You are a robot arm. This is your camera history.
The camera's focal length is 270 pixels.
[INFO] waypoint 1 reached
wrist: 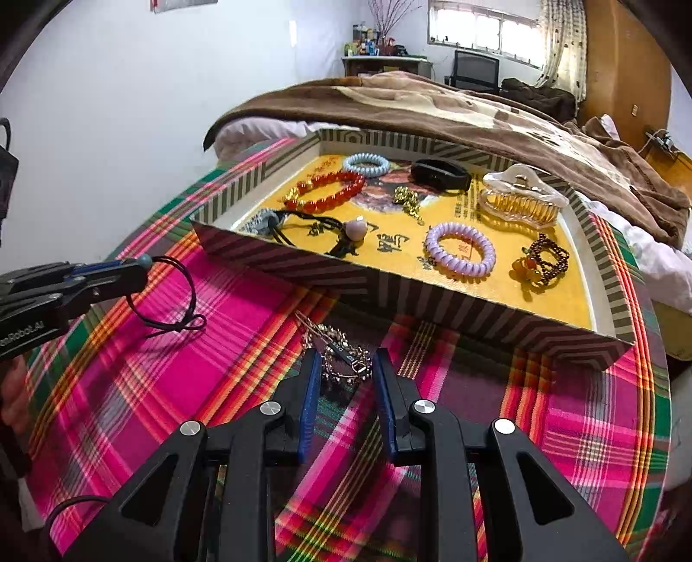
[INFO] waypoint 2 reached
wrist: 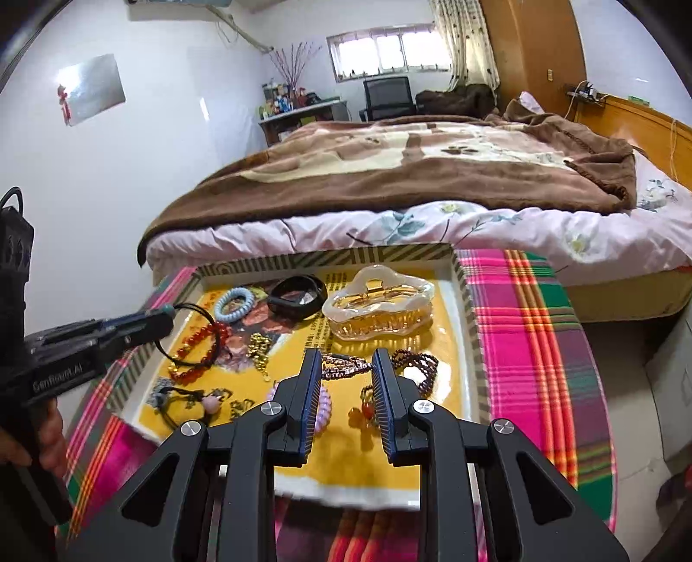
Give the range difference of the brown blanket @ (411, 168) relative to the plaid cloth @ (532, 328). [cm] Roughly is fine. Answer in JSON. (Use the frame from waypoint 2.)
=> {"answer_cm": 46}
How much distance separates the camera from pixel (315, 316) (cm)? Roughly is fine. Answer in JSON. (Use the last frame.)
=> {"answer_cm": 25}
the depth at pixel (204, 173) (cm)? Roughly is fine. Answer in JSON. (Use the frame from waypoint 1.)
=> {"answer_cm": 122}
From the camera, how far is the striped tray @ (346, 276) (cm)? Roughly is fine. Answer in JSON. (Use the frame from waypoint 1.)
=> {"answer_cm": 14}
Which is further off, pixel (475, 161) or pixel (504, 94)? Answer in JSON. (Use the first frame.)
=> {"answer": "pixel (504, 94)"}
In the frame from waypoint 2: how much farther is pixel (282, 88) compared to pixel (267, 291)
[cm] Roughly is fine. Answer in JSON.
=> {"answer_cm": 173}
